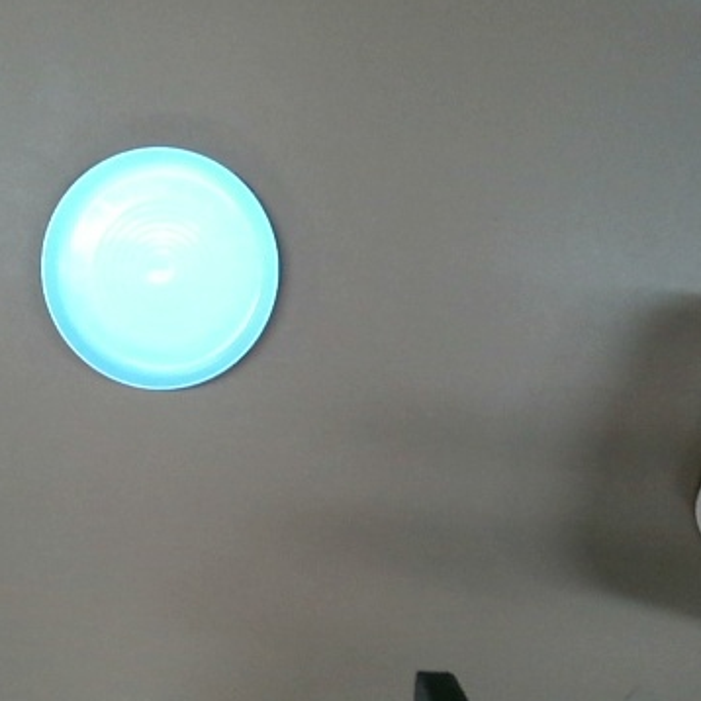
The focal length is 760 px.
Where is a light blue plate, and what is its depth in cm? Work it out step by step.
Location: (159, 267)
Endpoints: (159, 147), (159, 388)
Size in pixels = 388 − 147 = 241 px
Physical size ≈ 18.5 cm
Distance = focal length × physical size ÷ size in pixels = 760 × 18.5 ÷ 241 = 58.3 cm
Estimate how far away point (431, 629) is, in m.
0.65
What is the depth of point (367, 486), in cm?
63.1
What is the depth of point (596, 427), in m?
0.62
